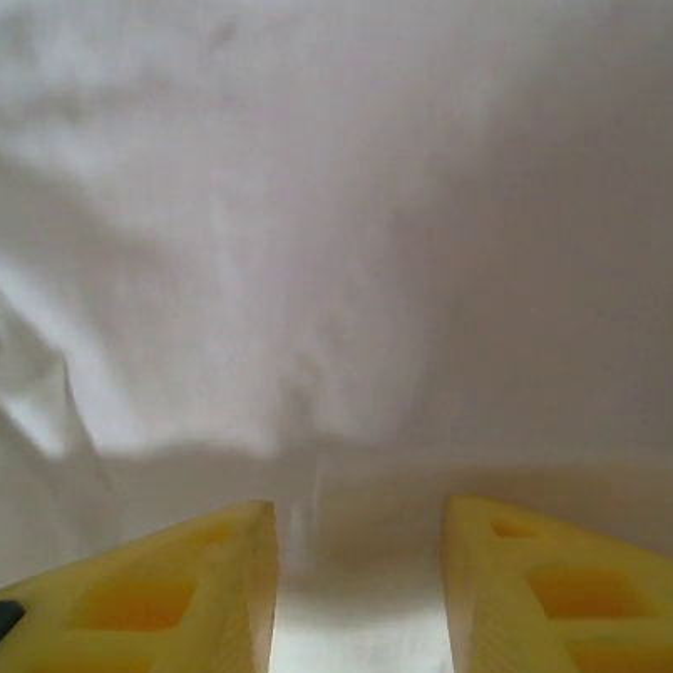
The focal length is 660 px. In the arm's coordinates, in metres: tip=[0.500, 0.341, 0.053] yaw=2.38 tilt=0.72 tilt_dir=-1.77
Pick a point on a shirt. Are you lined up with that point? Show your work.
Shirt: at (394, 131)
Where the gripper would land, going straight down: (427, 495)
Error right in the picture ≈ -0.004 m
Error up in the picture ≈ 0.069 m
Picture right, in the arm's axes = (cos(yaw), sin(yaw)) = (cos(2.38), sin(2.38)) = (-0.724, 0.690)
Picture up, in the arm's axes = (-sin(yaw), cos(yaw)) = (-0.690, -0.724)
Move = error right * picture right + error up * picture up = -0.004 * (-0.724, 0.690) + 0.069 * (-0.690, -0.724) = (-0.045, -0.053) m
Target = tip + move = (0.500, 0.341) + (-0.045, -0.053) = (0.455, 0.288) m
Distance to move = sqrt((-0.045)^2 + (-0.053)^2) = 0.070 m
Lined up (within 0.02 m)? 0.070 >= 0.02, so no
